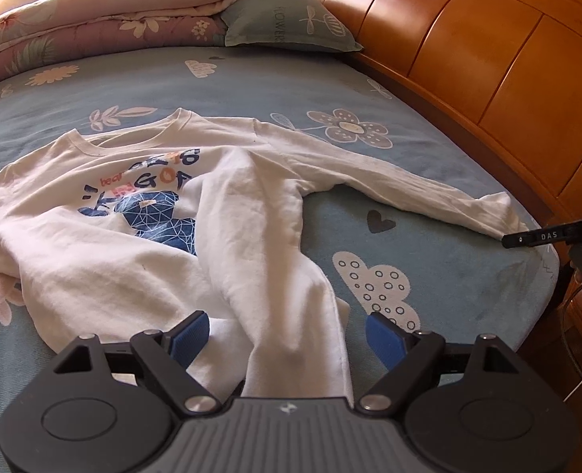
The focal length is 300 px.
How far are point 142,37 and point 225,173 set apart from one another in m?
0.764

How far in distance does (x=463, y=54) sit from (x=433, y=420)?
2.717 feet

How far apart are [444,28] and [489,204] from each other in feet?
1.786

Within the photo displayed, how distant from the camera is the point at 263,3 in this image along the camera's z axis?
26.96 inches

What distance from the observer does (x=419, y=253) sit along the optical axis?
1.067ft

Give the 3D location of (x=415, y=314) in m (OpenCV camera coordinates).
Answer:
(0.122, 0.075, 0.269)

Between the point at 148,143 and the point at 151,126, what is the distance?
42 millimetres

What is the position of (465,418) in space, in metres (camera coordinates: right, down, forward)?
(0.039, 0.040, 0.049)

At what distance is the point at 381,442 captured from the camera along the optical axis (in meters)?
0.048

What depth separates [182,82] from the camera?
1.657 ft

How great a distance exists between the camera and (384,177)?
1.253 ft

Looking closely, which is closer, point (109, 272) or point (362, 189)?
point (109, 272)

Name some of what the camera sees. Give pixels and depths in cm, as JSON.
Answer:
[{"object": "bed", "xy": [251, 80], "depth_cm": 57.3}, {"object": "white shirt", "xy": [104, 220], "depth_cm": 24.8}]

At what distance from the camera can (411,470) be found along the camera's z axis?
3.9 centimetres

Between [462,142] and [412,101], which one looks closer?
[462,142]

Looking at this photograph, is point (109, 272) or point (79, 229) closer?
point (109, 272)

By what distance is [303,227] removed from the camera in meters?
0.308

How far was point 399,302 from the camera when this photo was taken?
27.4 cm
